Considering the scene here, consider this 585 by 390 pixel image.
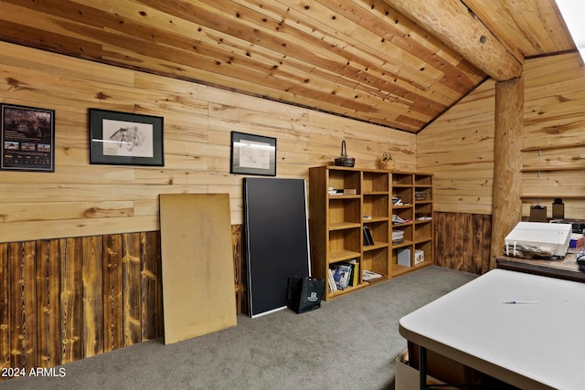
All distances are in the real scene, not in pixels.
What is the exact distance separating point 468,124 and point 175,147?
396 cm

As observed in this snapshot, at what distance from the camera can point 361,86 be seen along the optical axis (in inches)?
134

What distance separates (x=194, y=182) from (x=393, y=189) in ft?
9.97

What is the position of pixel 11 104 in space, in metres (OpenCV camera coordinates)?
(-1.80, -0.58, 1.91)

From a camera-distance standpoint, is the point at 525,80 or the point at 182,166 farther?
the point at 525,80

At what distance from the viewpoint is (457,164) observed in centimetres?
441

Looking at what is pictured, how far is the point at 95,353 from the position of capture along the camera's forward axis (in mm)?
2184

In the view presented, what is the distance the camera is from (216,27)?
2.24 meters

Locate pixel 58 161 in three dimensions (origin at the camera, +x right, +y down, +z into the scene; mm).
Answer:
(-1614, -233, 2062)

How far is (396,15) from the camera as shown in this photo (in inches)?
105

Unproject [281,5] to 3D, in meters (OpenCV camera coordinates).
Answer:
(-0.08, -1.41, 2.23)

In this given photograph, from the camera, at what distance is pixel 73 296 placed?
2.11 meters

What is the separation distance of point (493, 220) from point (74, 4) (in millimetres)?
4801

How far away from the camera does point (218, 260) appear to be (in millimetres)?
2635

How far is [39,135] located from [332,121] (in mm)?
2798

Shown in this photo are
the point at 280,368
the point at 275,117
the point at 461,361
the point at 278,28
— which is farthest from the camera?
the point at 275,117

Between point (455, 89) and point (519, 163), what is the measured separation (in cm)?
127

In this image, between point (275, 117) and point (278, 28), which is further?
point (275, 117)

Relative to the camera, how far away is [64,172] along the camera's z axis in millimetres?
2088

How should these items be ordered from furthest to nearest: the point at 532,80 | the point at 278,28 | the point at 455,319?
the point at 532,80, the point at 278,28, the point at 455,319

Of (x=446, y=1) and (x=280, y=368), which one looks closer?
(x=280, y=368)

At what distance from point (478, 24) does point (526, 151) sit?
6.13 feet

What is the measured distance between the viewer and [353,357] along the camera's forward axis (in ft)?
7.06
